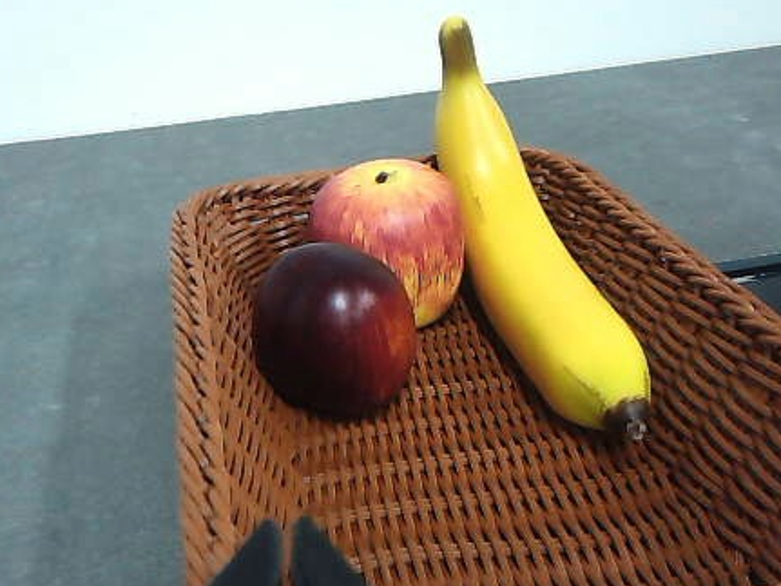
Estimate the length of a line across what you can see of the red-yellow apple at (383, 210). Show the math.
Actual size ≈ 7.0 cm
Edges: (338, 172), (461, 276)
Apparent size = √((461 - 338)² + (276 - 172)²) = 161 px
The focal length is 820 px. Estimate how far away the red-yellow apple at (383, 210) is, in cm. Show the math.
Depth = focal length × actual size / apparent size = 820 × 7.0 / 161 = 35.7 cm
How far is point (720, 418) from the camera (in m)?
0.271
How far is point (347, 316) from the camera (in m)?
0.296
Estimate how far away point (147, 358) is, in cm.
39.1
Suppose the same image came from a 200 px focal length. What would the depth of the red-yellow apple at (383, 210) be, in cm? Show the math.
Depth = focal length × actual size / apparent size = 200 × 7.0 / 161 = 8.7 cm
